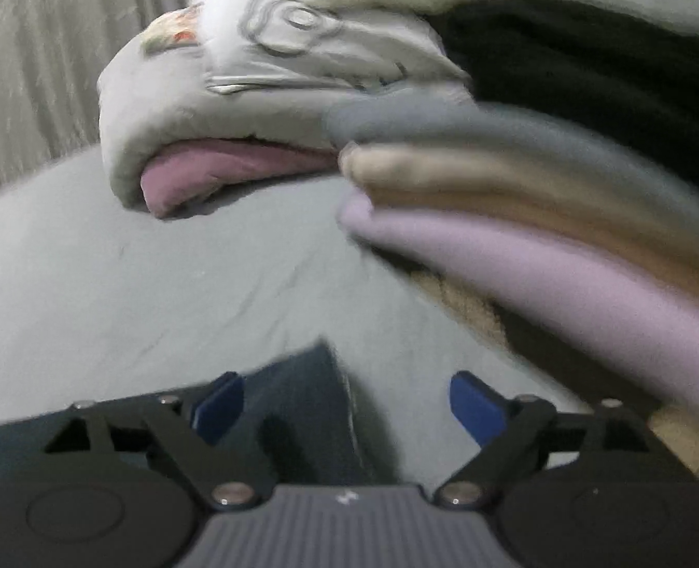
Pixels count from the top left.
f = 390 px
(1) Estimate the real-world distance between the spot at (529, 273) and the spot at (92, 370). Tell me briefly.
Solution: Roughly 32.6cm in a straight line.
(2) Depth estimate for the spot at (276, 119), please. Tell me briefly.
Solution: 44.3cm.
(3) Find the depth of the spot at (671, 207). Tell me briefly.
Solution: I'd estimate 11.8cm.
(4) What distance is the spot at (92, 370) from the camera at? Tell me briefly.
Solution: Roughly 26.3cm.
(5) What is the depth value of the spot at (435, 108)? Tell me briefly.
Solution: I'd estimate 20.8cm.
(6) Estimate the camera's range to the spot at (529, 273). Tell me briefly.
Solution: 19.3cm, roughly.
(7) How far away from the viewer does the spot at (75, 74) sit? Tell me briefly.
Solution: About 158.5cm from the camera.
